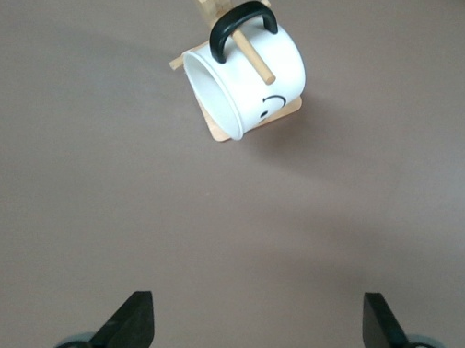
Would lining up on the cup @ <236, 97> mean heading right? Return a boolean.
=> False
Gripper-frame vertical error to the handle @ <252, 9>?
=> Up by 7.3 in
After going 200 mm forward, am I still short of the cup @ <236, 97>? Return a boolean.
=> False
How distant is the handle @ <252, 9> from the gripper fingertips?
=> About 9.2 in
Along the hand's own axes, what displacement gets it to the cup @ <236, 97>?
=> Left by 1.1 in, up by 4.7 in and forward by 6.2 in
